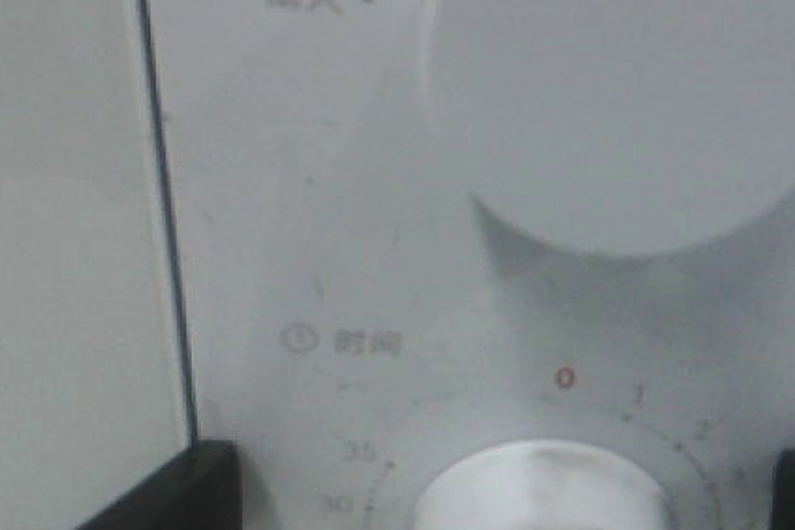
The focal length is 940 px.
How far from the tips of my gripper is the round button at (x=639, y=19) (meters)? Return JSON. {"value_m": 0.068}
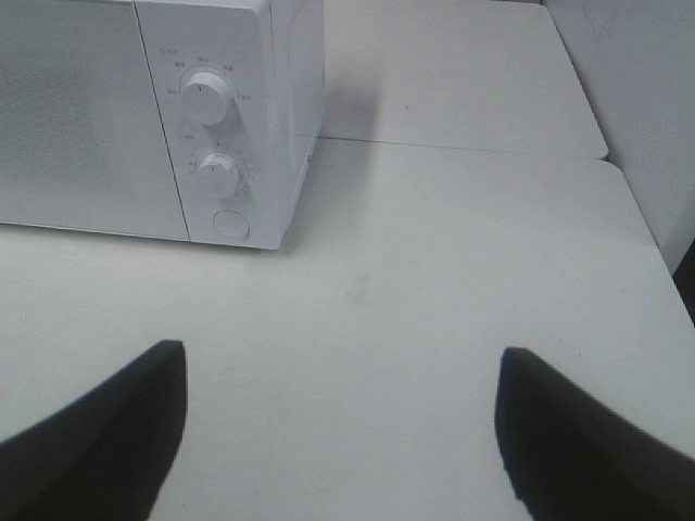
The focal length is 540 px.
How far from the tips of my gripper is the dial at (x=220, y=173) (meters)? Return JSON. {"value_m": 0.375}
